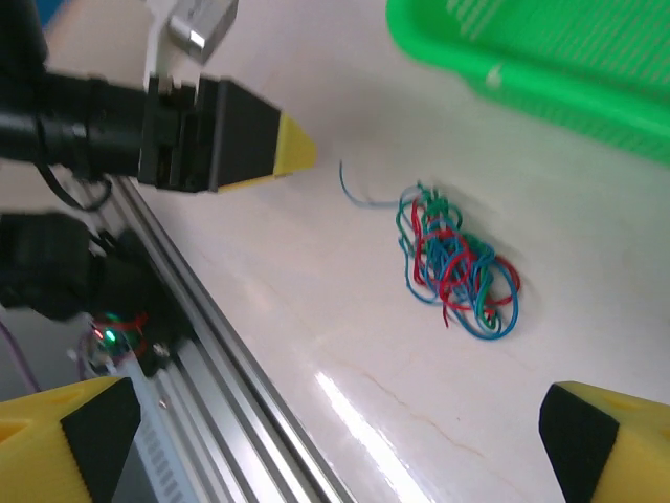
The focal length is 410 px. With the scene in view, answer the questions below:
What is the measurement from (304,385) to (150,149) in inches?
8.26

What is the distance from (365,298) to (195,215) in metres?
0.241

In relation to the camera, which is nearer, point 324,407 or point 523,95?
point 523,95

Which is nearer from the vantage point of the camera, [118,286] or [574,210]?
[574,210]

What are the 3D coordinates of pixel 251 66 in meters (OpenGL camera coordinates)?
(-0.099, 0.225, -0.498)

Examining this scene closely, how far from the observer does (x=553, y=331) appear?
0.254 metres

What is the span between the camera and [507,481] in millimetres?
242

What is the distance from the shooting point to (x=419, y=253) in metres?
0.294

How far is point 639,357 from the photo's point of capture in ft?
0.750

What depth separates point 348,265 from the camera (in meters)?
0.343

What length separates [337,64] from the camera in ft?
1.387

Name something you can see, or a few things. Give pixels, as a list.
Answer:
- cables (455, 261)

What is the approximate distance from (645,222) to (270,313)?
283 mm

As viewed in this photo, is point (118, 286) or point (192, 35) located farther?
point (118, 286)

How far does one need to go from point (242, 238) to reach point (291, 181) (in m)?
0.076

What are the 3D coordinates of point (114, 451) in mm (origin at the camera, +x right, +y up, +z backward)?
(-47, -43, -87)

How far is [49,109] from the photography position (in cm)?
22.0

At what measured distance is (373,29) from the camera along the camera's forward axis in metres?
0.412
